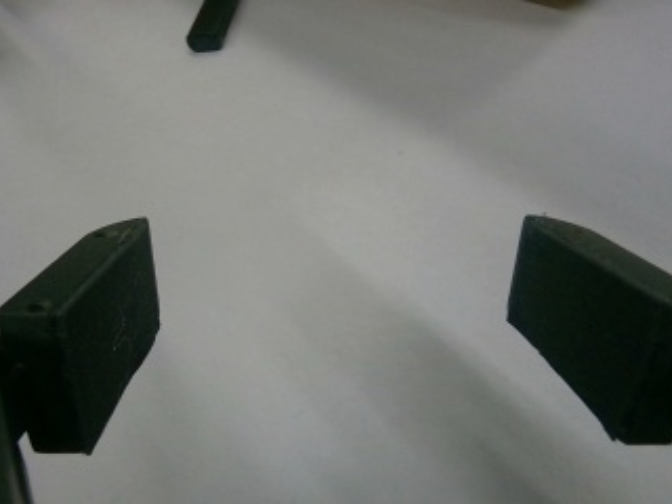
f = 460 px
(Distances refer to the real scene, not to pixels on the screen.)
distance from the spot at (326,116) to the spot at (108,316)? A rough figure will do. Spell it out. Fourteen centimetres.
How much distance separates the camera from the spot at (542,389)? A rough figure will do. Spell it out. Twelve centimetres.
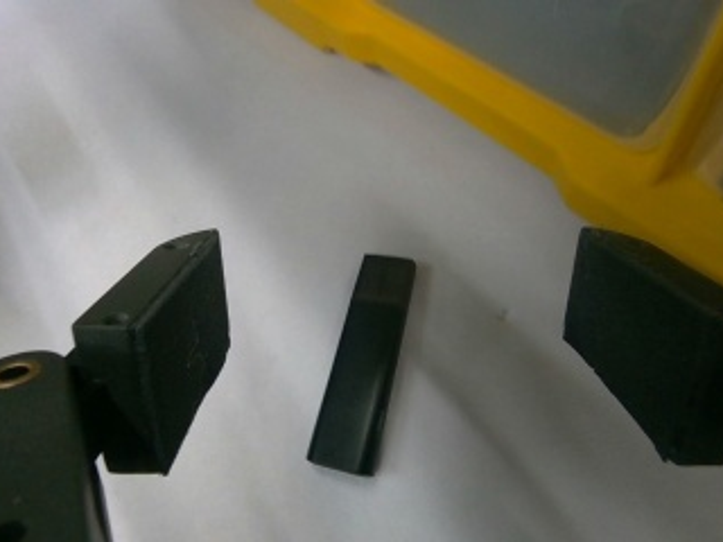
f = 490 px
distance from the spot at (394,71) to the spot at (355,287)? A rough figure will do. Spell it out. Eight centimetres.
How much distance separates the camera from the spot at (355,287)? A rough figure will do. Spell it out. Fifteen centimetres.
